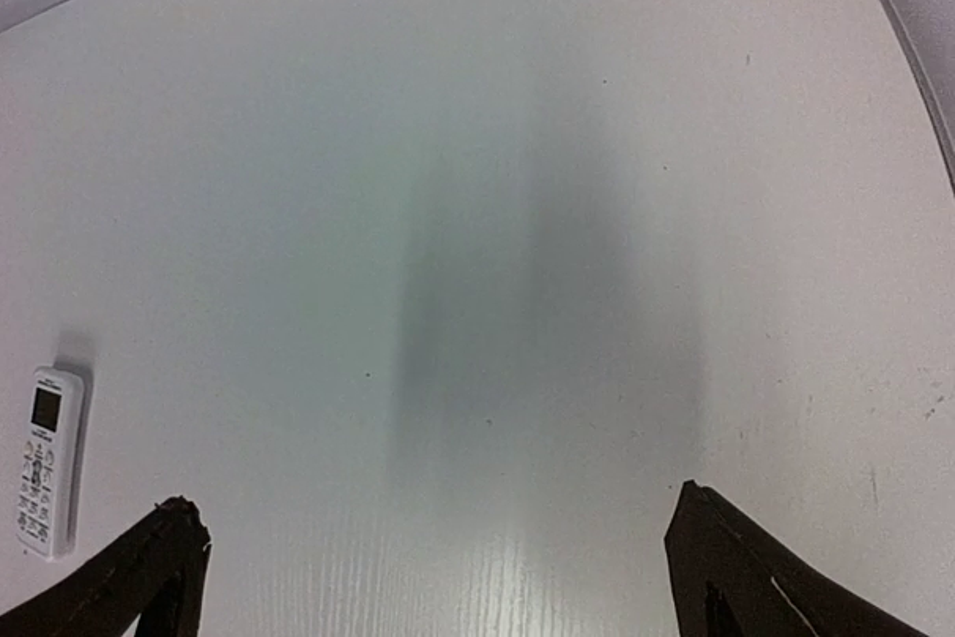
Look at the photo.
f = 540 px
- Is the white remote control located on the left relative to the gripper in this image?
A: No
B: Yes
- B
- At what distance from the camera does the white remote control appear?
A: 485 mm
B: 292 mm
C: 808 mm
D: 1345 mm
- B
